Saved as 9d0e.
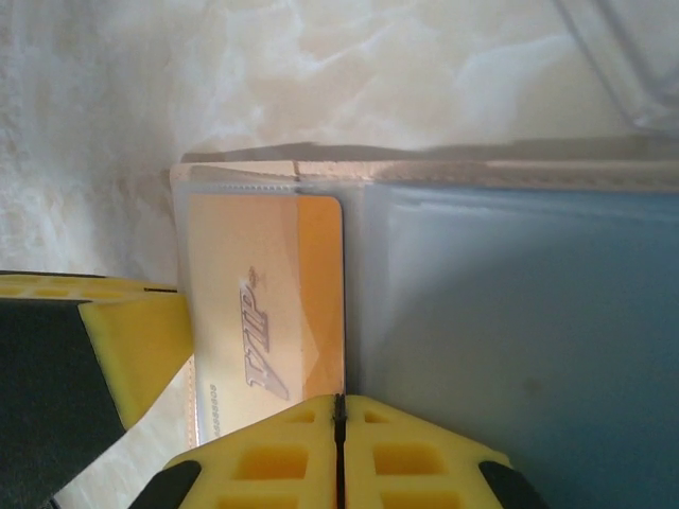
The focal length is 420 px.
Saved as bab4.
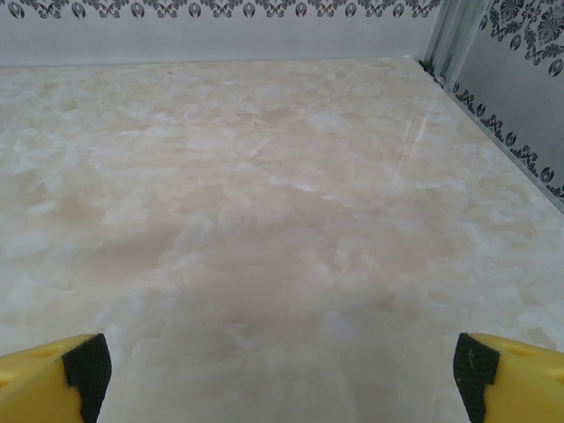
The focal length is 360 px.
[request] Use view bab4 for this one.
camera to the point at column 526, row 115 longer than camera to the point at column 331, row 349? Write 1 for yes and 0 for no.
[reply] 1
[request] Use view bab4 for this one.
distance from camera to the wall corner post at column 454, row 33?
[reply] About 434 millimetres from the camera.
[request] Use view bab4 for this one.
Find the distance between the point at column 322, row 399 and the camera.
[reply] Looks like 160 millimetres.
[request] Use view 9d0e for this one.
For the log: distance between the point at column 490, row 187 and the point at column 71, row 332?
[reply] About 98 millimetres, straight-line.
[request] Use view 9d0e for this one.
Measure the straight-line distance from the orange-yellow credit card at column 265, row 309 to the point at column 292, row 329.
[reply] They're about 10 millimetres apart.
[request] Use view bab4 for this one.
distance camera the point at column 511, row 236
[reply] I'd say 238 millimetres.
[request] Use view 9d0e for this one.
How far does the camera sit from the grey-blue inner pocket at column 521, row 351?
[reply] The camera is 72 millimetres from the grey-blue inner pocket at column 521, row 351.
